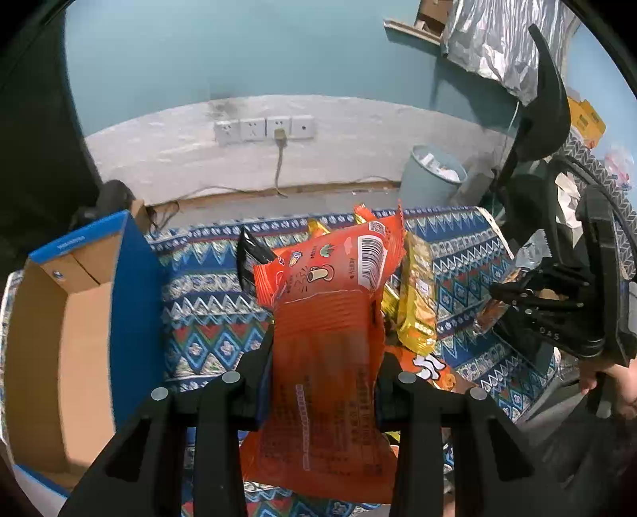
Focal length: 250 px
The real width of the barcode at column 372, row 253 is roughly 0.013 meters.
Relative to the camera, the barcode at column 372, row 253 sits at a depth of 0.116 meters.
